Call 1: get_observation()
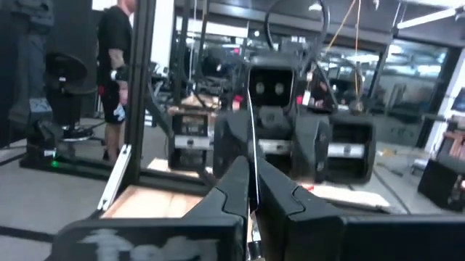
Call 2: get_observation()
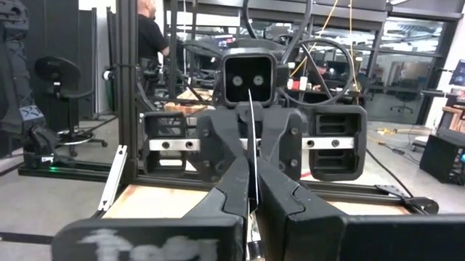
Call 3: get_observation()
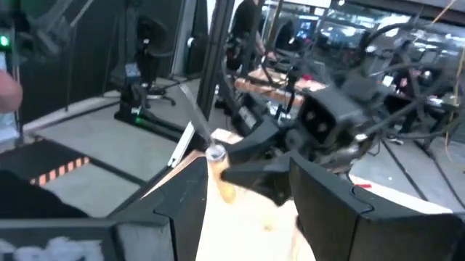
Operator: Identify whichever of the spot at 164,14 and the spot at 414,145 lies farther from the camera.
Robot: the spot at 414,145
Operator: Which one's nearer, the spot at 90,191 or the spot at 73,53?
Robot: the spot at 90,191
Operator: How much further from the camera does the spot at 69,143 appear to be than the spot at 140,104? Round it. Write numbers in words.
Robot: four feet
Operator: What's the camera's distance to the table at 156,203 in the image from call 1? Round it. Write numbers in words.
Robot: two feet
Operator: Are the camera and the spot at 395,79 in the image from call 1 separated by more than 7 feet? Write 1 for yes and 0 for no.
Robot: 1
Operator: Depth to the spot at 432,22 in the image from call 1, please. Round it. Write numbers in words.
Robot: thirteen feet
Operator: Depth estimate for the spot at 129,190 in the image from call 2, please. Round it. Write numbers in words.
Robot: two feet
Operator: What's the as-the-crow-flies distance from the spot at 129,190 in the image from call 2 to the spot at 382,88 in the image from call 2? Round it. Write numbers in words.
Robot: seventeen feet
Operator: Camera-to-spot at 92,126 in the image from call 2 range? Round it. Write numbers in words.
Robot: eleven feet
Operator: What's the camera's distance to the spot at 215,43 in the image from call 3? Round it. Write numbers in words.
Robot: two feet
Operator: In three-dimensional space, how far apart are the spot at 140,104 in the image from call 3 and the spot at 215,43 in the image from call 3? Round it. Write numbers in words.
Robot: one foot
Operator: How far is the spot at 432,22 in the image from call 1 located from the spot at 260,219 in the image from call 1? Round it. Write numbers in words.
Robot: eighteen feet
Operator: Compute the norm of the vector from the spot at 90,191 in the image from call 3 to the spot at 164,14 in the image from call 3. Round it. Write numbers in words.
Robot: eight feet
